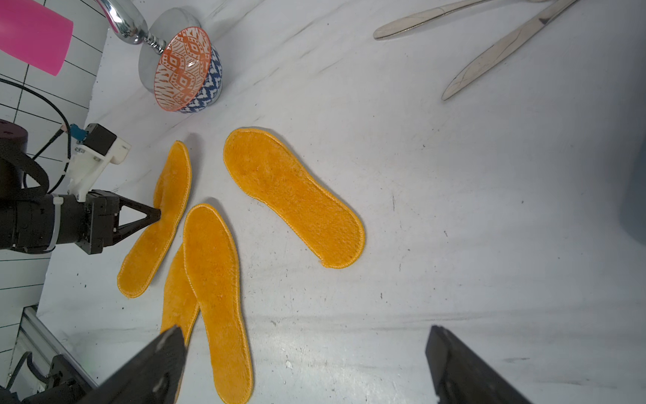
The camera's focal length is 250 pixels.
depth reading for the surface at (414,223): 251 millimeters.
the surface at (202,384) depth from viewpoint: 323 millimeters.
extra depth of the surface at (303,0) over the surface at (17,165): 120 millimeters.
